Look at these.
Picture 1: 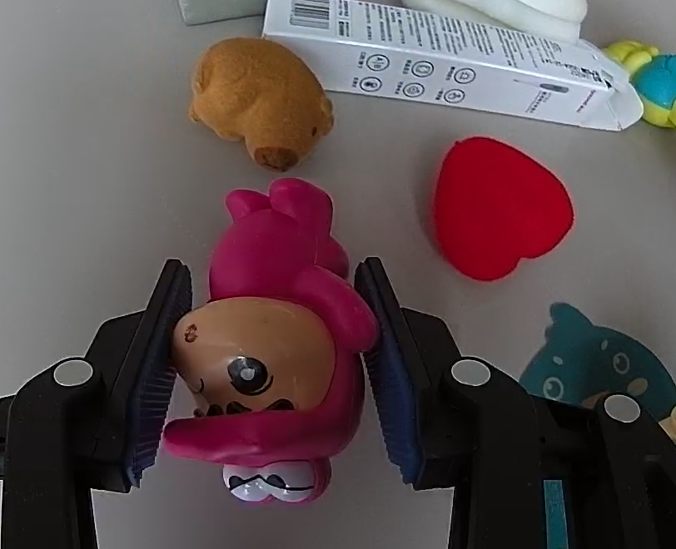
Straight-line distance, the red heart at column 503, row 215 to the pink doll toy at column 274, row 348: 3.5 in.
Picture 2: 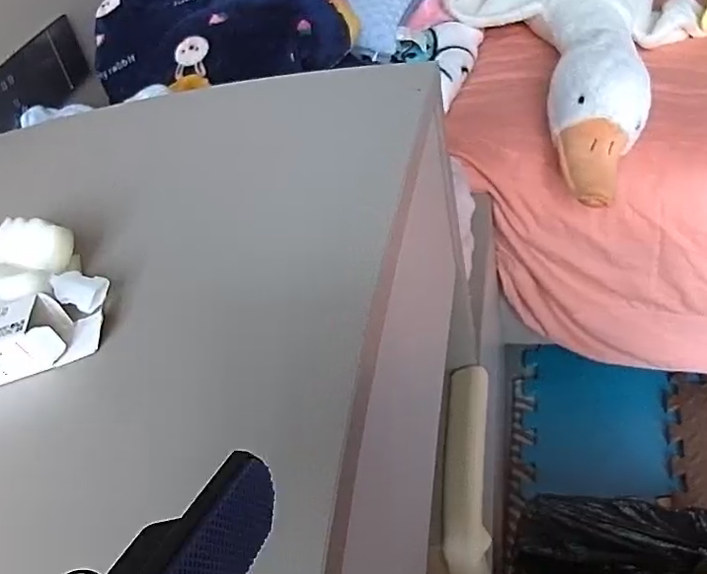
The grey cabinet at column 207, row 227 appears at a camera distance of 12.0 in.
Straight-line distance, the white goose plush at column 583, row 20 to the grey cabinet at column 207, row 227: 29.6 in.
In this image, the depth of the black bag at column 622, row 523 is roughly 25.4 in.
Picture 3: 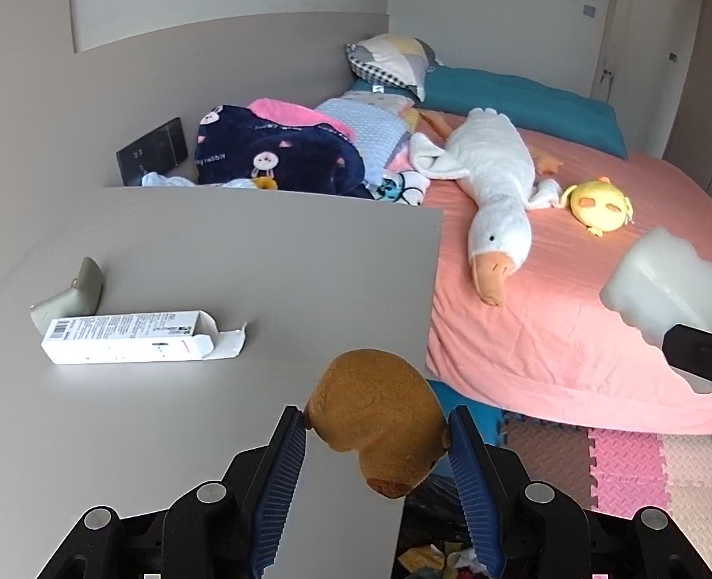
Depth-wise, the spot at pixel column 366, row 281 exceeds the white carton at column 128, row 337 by 3.4 in.
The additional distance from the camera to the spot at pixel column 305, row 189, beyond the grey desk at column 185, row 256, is 9.6 in.
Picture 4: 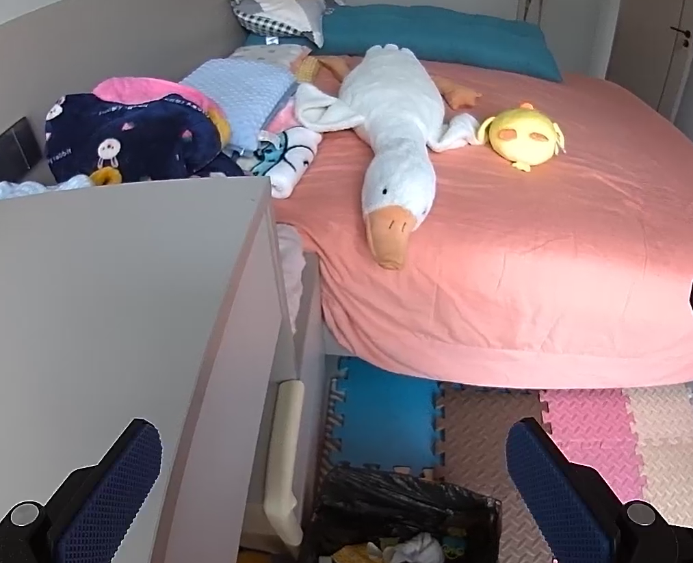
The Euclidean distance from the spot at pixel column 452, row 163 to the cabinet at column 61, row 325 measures 35.1 in.
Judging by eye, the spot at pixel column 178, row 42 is 41.9 in from the camera.
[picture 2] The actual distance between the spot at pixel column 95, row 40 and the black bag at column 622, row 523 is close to 34.0 in.
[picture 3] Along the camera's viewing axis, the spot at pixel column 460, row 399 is 43.3 in out.
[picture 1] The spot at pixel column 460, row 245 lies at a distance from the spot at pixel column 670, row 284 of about 4.1 in.
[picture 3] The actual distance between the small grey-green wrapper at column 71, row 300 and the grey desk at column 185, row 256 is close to 4.8 in.
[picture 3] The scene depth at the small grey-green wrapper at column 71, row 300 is 10.5 in.
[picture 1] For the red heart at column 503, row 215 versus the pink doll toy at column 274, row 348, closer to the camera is the pink doll toy.
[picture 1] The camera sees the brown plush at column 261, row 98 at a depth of 5.7 in.
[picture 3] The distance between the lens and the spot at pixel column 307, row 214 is 16.0 in.
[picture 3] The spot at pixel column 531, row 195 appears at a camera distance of 40.7 in.
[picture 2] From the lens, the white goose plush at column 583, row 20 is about 32.0 in away.
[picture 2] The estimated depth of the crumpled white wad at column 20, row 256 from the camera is 11.2 in.
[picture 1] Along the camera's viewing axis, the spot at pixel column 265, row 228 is 4.1 in out.
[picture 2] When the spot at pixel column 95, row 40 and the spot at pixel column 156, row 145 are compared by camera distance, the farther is the spot at pixel column 95, row 40.
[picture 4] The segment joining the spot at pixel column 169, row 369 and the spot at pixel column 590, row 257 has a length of 32.2 in.
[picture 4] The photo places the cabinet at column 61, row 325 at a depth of 9.8 in.
